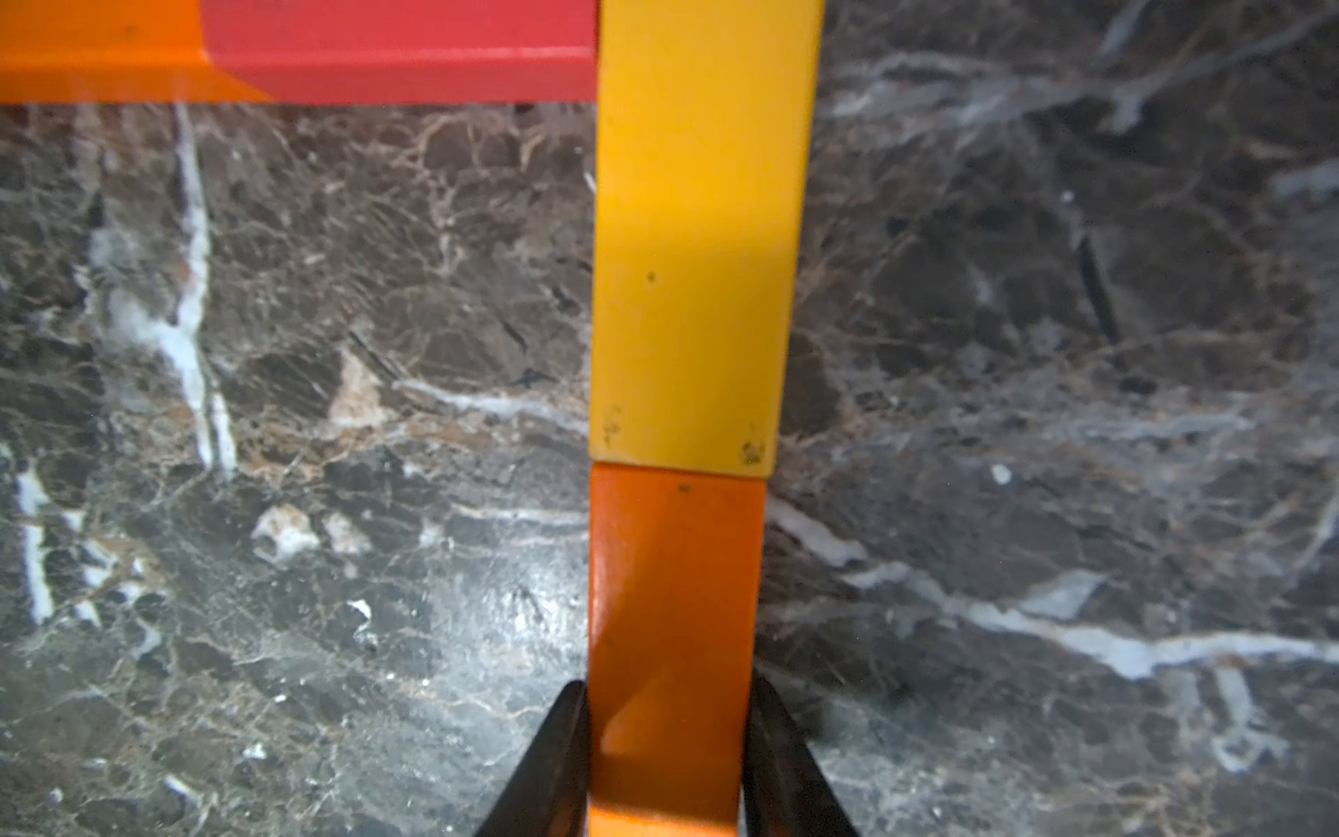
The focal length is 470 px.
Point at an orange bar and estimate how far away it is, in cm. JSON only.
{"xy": [676, 524], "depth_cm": 7.7}
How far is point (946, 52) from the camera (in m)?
0.070
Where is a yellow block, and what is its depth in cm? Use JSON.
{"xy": [708, 68], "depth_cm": 6.2}
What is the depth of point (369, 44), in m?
0.067
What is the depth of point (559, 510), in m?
0.094
